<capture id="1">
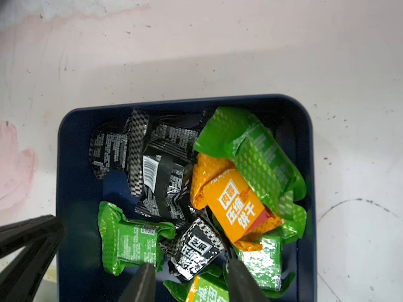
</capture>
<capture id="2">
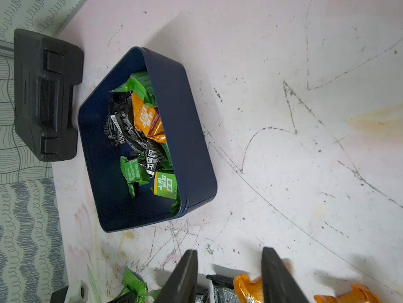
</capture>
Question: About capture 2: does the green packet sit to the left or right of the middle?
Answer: left

